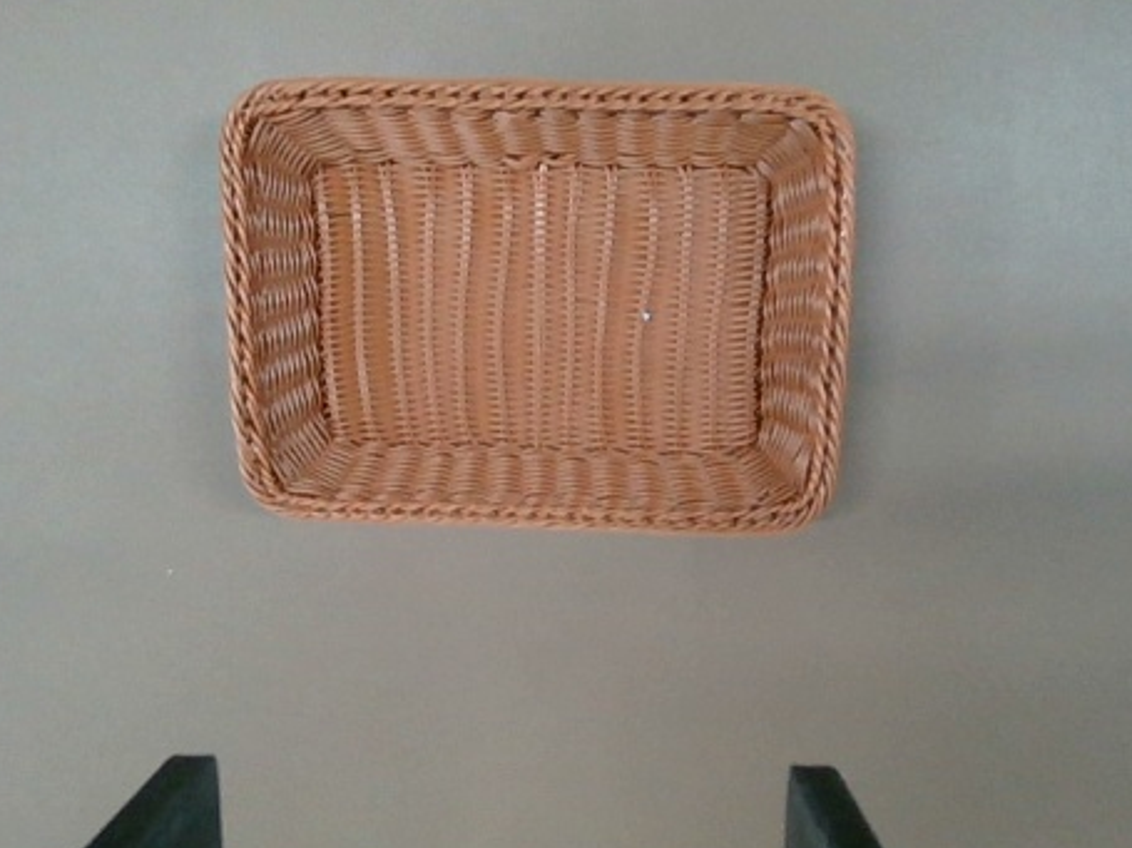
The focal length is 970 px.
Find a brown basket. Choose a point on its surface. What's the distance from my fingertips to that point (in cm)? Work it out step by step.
Where the fingertips would meet: pixel (504, 818), depth ~ 16.4 cm
Brown basket: pixel (533, 304), depth ~ 59.3 cm
Ahead = object depth - fingertip depth = 59.3 - 16.4 = 42.9 cm
Right of the fingertips ~ -0.9 cm
Down from the fingertips ~ -15.4 cm
Total distance = sqrt(ahead**2 + right**2 + down**2) = sqrt(42.9**2 + (-0.9)**2 + (-15.4)**2) = 45.6 cm
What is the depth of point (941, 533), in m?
0.611
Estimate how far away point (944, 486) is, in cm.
60.6
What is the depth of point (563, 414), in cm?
60.5
